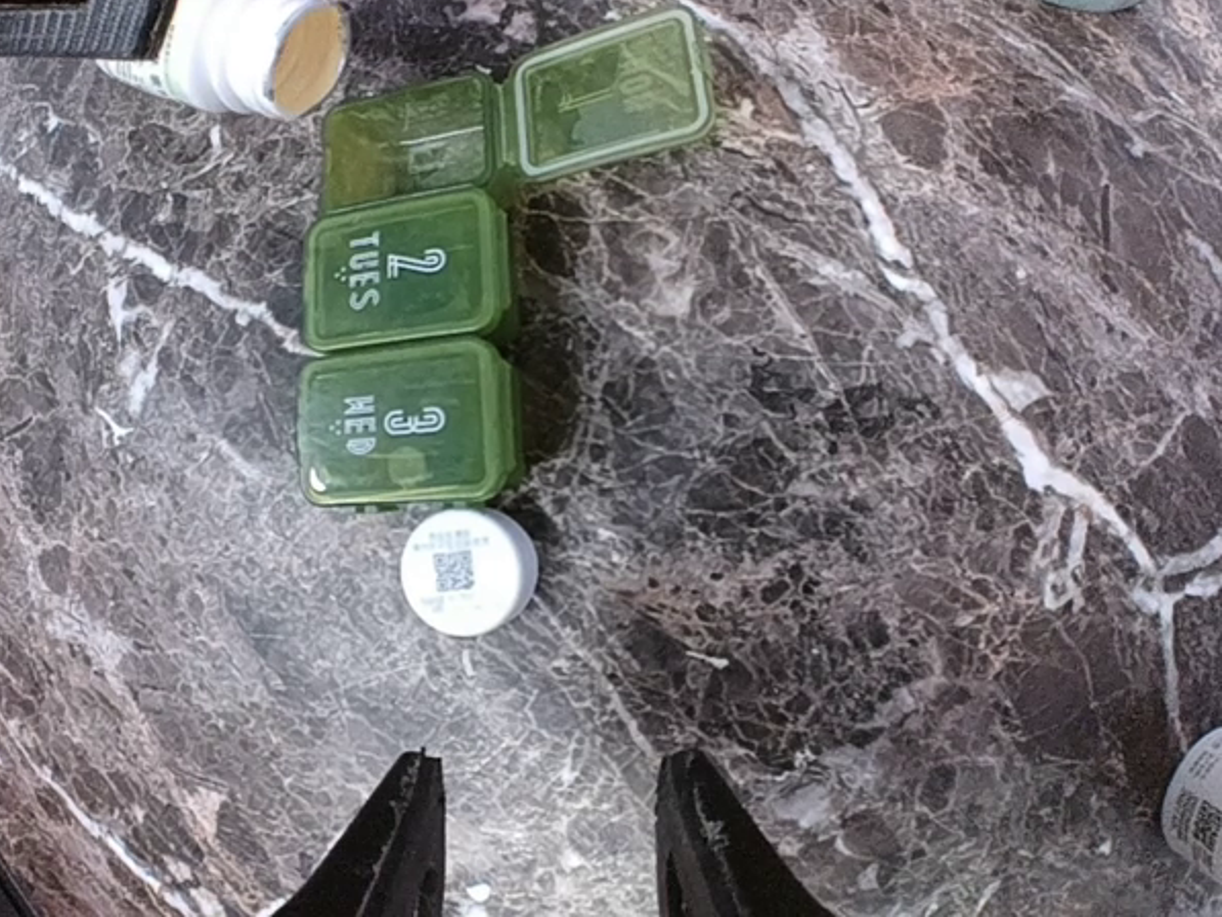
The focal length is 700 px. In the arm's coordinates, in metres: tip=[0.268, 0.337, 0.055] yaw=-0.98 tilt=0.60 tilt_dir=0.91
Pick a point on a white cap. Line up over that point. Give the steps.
White cap: pixel (469, 568)
Where the gripper would land: (596, 705)
Gap right in the picture ≈ -0.023 m
Gap up in the picture ≈ 0.029 m
Picture right, in the arm's axes = (cos(yaw), sin(yaw)) = (cos(-0.98), sin(-0.98)) = (0.557, -0.830)
Picture up, in the arm's axes = (-sin(yaw), cos(yaw)) = (0.830, 0.557)
Move = gap right × picture right + gap up × picture up = -0.023 × (0.557, -0.830) + 0.029 × (0.830, 0.557) = (0.011, 0.035) m
New position = tip + move = (0.268, 0.337) + (0.011, 0.035) = (0.279, 0.372) m
Length of the move = √(0.011² + 0.035²) = 0.037 m
Already lined up (within 0.02 m)? 0.037 ≥ 0.02, so no
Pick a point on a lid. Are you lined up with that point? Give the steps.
Lid: pixel (414, 267)
Where the gripper would land: (596, 705)
Gap right in the picture ≈ -0.029 m
Gap up in the picture ≈ 0.084 m
Picture right, in the arm's axes = (cos(yaw), sin(yaw)) = (cos(-0.98), sin(-0.98)) = (0.557, -0.830)
Picture up, in the arm's axes = (-sin(yaw), cos(yaw)) = (0.830, 0.557)
Move = gap right × picture right + gap up × picture up = -0.029 × (0.557, -0.830) + 0.084 × (0.830, 0.557) = (0.054, 0.071) m
New position = tip + move = (0.268, 0.337) + (0.054, 0.071) = (0.322, 0.408) m
Length of the move = √(0.054² + 0.071²) = 0.089 m
Lined up (within 0.02 m)? 0.089 ≥ 0.02, so no
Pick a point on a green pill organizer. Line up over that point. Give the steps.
Green pill organizer: pixel (410, 424)
Where the gripper would land: (596, 705)
Gap right in the picture ≈ -0.028 m
Gap up in the picture ≈ 0.055 m
Picture right, in the arm's axes = (cos(yaw), sin(yaw)) = (cos(-0.98), sin(-0.98)) = (0.557, -0.830)
Picture up, in the arm's axes = (-sin(yaw), cos(yaw)) = (0.830, 0.557)
Move = gap right × picture right + gap up × picture up = -0.028 × (0.557, -0.830) + 0.055 × (0.830, 0.557) = (0.030, 0.054) m
New position = tip + move = (0.268, 0.337) + (0.030, 0.054) = (0.298, 0.391) m
Length of the move = √(0.030² + 0.054²) = 0.062 m
Already lined up (within 0.02 m)? 0.062 ≥ 0.02, so no
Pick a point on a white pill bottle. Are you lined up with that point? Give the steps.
White pill bottle: pixel (254, 41)
Where the gripper would land: (596, 705)
Gap right in the picture ≈ -0.041 m
Gap up in the picture ≈ 0.111 m
Picture right, in the arm's axes = (cos(yaw), sin(yaw)) = (cos(-0.98), sin(-0.98)) = (0.557, -0.830)
Picture up, in the arm's axes = (-sin(yaw), cos(yaw)) = (0.830, 0.557)
Move = gap right × picture right + gap up × picture up = -0.041 × (0.557, -0.830) + 0.111 × (0.830, 0.557) = (0.069, 0.096) m
New position = tip + move = (0.268, 0.337) + (0.069, 0.096) = (0.337, 0.433) m
Length of the move = √(0.069² + 0.096²) = 0.118 m
Lined up (within 0.02 m)? 0.118 ≥ 0.02, so no
